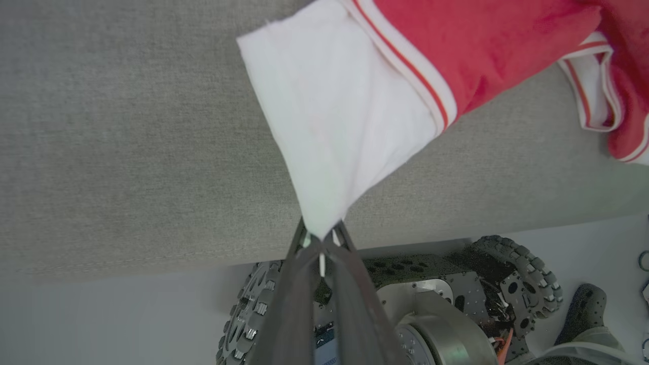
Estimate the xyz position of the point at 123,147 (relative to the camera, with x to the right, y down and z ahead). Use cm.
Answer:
(-13.0, -1.9, 15.9)

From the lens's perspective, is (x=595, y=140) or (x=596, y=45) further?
(x=595, y=140)

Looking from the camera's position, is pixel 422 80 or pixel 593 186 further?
pixel 593 186

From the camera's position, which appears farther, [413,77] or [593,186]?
[593,186]

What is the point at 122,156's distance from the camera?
16.0 cm

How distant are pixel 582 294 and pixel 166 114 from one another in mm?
1135

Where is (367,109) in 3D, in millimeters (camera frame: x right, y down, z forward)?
(25, -39, 143)

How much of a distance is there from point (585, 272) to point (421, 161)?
3.062ft

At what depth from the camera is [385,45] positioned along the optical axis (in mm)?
143

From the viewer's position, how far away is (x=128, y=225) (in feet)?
0.565

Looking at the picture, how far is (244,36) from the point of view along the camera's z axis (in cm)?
15.1

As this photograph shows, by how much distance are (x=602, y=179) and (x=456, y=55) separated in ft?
0.707

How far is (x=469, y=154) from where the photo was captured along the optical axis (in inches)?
7.73

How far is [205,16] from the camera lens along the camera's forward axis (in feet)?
0.482

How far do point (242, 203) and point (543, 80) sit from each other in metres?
0.253

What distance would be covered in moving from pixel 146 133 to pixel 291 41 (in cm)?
10.9

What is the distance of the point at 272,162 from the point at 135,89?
0.095 m

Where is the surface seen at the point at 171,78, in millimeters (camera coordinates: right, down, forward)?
(-95, -61, 152)

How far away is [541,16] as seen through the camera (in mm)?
154

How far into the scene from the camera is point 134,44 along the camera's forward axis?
0.476 feet

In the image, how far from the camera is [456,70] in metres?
0.149
